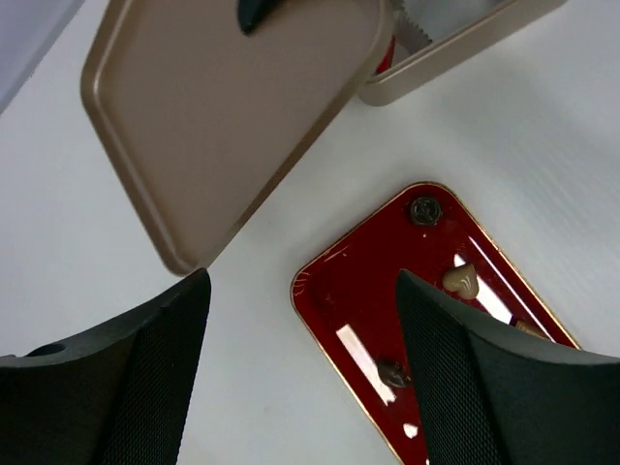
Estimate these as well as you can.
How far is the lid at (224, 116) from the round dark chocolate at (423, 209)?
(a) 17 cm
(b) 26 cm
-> (a)
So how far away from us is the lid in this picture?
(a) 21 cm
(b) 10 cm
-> (a)
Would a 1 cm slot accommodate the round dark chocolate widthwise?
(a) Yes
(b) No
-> (b)
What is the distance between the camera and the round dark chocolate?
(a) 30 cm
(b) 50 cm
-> (a)
